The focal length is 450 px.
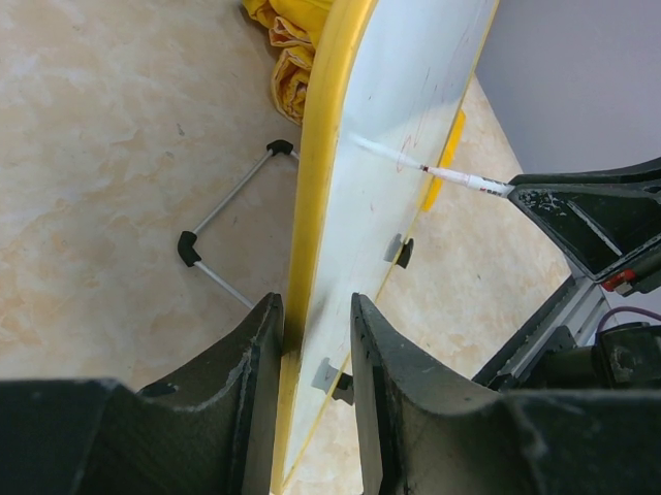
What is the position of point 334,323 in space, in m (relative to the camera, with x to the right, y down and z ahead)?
(0.001, 0.031, 0.184)

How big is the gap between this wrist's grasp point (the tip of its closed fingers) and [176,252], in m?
0.188

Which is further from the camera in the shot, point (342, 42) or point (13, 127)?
point (13, 127)

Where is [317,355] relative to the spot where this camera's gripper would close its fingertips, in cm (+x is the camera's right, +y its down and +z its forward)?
(0.0, 2.2, 2.1)

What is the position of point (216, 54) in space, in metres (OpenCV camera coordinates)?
(-0.102, -0.173, 0.393)

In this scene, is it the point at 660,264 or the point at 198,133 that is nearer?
the point at 660,264

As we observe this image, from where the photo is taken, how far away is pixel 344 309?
0.640 feet

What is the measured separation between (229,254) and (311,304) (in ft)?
0.731

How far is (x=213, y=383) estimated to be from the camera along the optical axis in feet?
0.249

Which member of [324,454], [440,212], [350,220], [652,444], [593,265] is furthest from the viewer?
[440,212]

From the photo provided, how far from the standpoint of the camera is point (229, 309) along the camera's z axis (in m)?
0.318

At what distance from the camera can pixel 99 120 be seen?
30.0 cm

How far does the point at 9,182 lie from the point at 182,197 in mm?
106

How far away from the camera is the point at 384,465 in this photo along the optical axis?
0.246 feet

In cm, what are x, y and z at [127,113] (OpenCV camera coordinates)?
(-14.7, -9.6, 31.5)

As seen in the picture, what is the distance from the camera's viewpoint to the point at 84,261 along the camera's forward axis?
0.867ft

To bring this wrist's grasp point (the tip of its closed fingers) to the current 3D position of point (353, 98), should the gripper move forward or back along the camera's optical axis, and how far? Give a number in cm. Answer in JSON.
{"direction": "back", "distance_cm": 5.5}

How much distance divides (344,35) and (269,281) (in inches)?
11.10

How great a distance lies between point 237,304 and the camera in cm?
32.3

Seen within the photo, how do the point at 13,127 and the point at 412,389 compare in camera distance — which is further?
the point at 13,127

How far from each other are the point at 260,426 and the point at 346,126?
0.209ft

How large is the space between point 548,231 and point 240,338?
266 mm

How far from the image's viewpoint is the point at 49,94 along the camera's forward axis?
28.3 centimetres

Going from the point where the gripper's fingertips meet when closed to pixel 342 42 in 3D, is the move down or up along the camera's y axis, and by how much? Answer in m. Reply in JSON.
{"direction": "up", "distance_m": 0.056}

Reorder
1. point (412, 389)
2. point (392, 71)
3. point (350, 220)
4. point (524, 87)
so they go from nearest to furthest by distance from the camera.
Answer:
point (412, 389) → point (392, 71) → point (350, 220) → point (524, 87)

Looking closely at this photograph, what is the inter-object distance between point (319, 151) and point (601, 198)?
0.261m

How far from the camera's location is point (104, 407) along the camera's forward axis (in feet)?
0.104
